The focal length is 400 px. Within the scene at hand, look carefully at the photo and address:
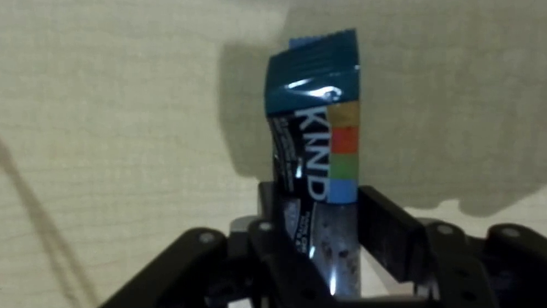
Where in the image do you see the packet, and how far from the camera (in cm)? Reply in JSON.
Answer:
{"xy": [313, 154], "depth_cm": 13.4}

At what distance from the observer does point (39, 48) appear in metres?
0.180

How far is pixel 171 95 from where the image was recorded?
0.177 metres

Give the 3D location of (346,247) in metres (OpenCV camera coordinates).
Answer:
(0.025, 0.033, 0.142)

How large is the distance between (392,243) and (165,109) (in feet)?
0.365

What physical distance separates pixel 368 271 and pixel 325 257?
0.038 m

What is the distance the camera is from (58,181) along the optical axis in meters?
0.190

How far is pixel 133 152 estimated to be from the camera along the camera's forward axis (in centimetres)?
18.3

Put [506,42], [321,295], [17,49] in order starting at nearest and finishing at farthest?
1. [321,295]
2. [506,42]
3. [17,49]

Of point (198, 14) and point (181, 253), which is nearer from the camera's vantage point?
point (181, 253)

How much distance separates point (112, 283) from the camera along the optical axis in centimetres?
19.6

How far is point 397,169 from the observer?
17.0cm

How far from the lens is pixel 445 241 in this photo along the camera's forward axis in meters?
0.119

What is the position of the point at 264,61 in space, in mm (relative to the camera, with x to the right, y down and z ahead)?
(-4, -38, 169)

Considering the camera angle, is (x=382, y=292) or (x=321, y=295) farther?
(x=382, y=292)

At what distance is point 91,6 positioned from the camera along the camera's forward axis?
0.174 meters

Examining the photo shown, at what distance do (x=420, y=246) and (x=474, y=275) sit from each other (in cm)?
2.2

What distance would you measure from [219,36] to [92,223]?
4.27 inches
